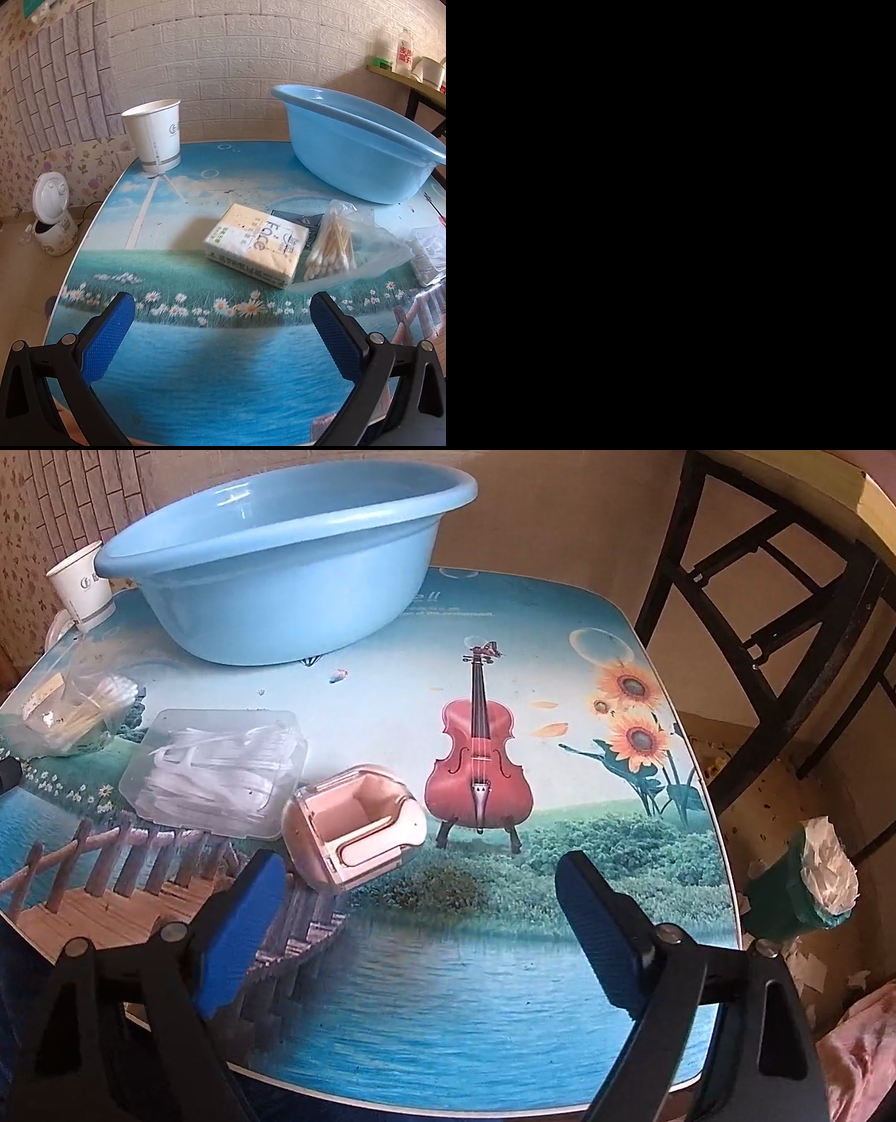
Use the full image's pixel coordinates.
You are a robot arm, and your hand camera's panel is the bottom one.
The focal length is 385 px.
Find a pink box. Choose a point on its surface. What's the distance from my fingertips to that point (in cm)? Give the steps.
Where the fingertips would meet: at (421, 853), depth ~ 12.9 cm
Pink box: at (352, 834), depth ~ 12.1 cm
Forward = object depth - fingertip depth = 12.1 - 12.9 = -0.8 cm
Right of the fingertips ~ -2.2 cm
Down from the fingertips ~ -0.8 cm
Straight-line distance = sqrt(forward**2 + right**2 + down**2) = sqrt((-0.8)**2 + (-2.2)**2 + (-0.8)**2) = 2.5 cm
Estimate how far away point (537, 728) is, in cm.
19.0
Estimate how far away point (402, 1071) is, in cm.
9.1
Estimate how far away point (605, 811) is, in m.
0.157
